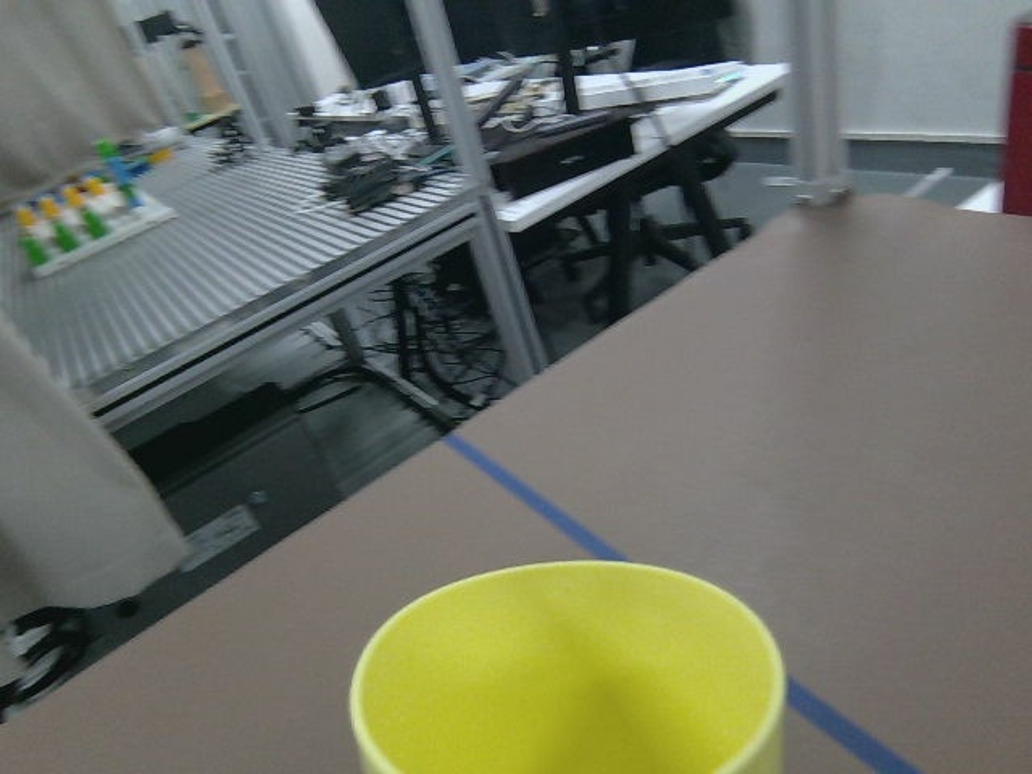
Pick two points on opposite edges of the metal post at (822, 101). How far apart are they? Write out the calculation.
True size: about 3.4 cm
Opposite edges: (795, 103), (837, 100)
Size in pixels = sqrt((837 - 795)^2 + (103 - 100)^2) = 42 px
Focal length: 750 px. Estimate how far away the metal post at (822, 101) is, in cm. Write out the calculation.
Depth = focal length * true size / size in pixels = 750 * 3.4 / 42 = 60.7 cm
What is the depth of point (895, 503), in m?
0.360
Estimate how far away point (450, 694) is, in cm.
15.3
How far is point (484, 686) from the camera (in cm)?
15.7
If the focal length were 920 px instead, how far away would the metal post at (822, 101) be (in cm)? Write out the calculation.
Depth = focal length * true size / size in pixels = 920 * 3.4 / 42 = 74.5 cm
